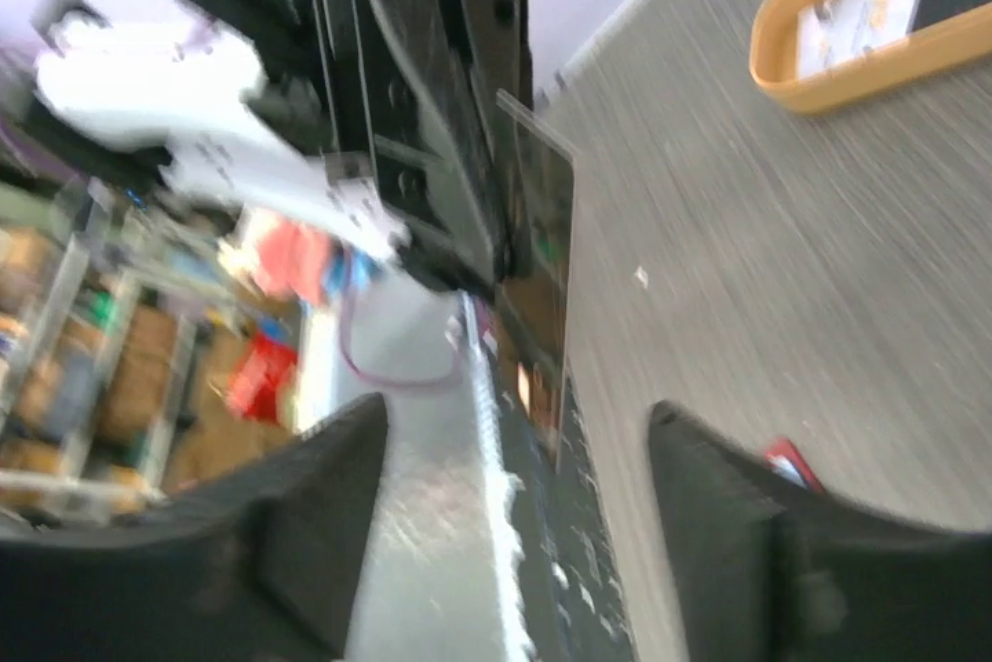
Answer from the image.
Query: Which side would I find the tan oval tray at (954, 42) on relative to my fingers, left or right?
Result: right
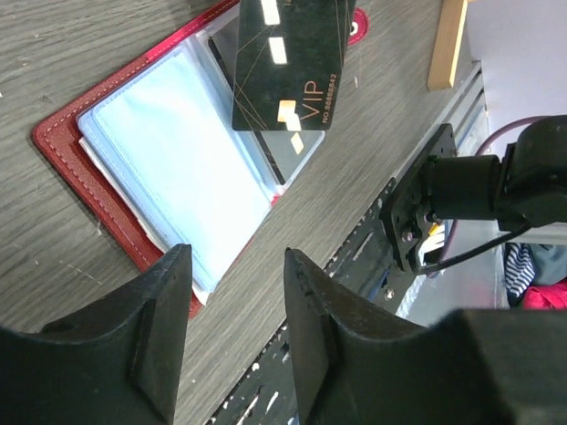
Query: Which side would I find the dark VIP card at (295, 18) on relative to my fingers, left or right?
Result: right
